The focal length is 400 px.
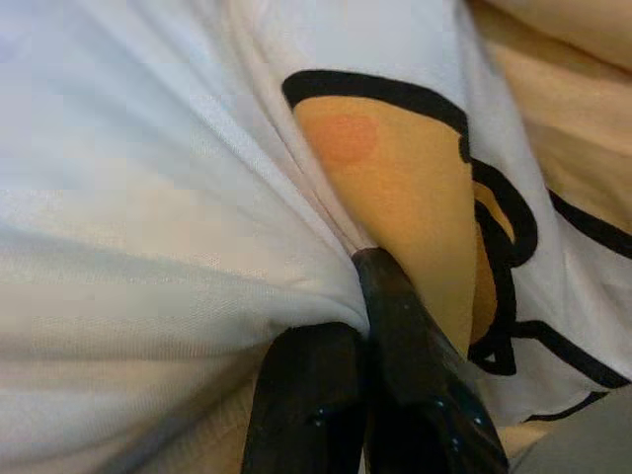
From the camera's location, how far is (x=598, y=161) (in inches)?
3.70

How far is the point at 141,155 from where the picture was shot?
0.069 meters

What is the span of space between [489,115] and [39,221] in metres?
0.090

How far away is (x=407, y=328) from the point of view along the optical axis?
0.215 ft

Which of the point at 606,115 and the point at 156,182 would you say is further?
the point at 606,115

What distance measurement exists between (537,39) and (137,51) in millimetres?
84

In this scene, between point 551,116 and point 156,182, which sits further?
point 551,116

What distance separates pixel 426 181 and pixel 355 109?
0.069 feet

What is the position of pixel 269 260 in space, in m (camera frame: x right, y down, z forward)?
(-0.009, 0.004, 0.070)

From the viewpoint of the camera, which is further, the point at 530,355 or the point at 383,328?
the point at 530,355

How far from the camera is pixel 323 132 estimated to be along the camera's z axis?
0.274 feet

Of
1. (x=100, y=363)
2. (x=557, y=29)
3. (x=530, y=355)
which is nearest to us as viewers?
(x=100, y=363)

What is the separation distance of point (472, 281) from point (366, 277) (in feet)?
0.098

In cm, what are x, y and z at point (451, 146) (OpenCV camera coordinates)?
(2.7, -1.9, 8.4)

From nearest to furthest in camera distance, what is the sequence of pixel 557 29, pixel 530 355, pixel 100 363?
pixel 100 363, pixel 557 29, pixel 530 355

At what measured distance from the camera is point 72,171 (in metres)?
0.065

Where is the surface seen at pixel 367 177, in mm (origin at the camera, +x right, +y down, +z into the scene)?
(10, -12, 83)

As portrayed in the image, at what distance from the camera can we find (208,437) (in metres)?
0.071

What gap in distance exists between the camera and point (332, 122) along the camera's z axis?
83 millimetres

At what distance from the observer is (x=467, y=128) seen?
8.5 centimetres

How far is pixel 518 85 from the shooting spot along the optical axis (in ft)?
0.301

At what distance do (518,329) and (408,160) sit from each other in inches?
2.45

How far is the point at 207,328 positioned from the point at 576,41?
9.2 cm
